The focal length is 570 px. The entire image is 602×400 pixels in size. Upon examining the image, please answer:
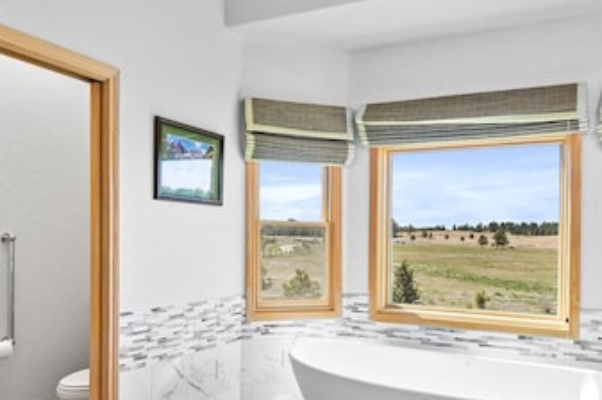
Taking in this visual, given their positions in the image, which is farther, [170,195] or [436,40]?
[436,40]

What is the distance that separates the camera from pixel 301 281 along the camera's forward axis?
157 inches

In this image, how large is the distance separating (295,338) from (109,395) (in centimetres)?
149

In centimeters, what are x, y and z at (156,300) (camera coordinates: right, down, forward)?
(-78, 55, 301)

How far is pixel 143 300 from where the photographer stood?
2.92 meters

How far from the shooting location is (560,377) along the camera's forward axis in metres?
3.01

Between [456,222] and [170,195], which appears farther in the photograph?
[456,222]

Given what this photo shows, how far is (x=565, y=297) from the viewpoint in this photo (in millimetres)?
3459

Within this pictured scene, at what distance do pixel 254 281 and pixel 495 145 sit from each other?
1.84 metres

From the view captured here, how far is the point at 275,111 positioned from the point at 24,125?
1.58 meters

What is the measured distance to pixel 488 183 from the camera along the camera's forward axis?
3.83 meters

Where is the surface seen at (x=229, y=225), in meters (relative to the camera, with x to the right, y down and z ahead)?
(-0.46, 0.18, 3.68)

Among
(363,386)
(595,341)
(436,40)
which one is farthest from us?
(436,40)

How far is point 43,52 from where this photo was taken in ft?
8.11

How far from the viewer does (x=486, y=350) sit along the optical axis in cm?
353

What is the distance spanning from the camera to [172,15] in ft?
10.7

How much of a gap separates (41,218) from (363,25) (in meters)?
2.38

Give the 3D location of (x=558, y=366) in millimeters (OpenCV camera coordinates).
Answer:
(1461, 952, 3132)

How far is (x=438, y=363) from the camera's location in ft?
11.2

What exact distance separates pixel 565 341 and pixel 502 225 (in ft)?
2.74

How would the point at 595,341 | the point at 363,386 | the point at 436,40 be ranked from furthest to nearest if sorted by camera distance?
the point at 436,40 > the point at 595,341 > the point at 363,386

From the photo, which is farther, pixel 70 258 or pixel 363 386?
pixel 70 258

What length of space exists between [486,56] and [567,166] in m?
0.86
